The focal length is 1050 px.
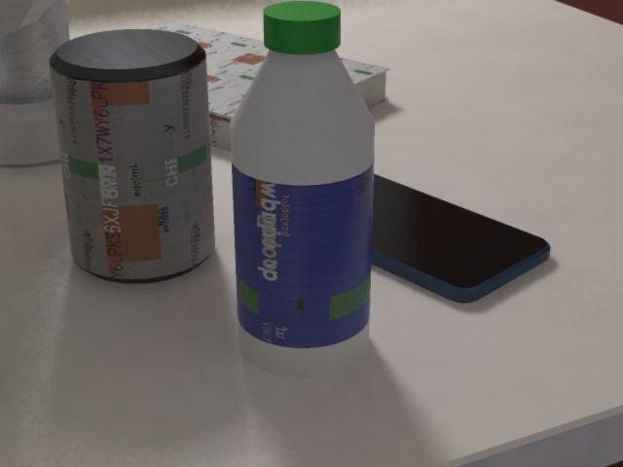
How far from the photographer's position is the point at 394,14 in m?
0.97

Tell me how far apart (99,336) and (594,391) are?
21.8 cm

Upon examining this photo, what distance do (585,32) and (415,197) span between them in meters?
0.41

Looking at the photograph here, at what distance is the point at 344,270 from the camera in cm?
42.8

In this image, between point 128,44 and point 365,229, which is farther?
point 128,44

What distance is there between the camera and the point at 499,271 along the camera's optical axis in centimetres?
51.1

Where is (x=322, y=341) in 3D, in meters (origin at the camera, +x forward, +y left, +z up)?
(0.438, -0.005, -0.045)

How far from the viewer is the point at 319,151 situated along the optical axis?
1.310 ft

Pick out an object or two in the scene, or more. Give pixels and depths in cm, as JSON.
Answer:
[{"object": "can", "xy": [134, 153], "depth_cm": 48.3}]

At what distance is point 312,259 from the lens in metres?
0.42

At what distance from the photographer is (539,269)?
530mm

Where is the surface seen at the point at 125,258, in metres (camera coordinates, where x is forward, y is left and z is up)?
(0.507, 0.090, -0.012)

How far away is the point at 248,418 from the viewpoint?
419mm

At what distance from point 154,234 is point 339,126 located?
13.9cm

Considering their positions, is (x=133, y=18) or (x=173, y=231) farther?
(x=133, y=18)

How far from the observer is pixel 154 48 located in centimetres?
49.8

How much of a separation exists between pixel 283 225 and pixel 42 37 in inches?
11.68
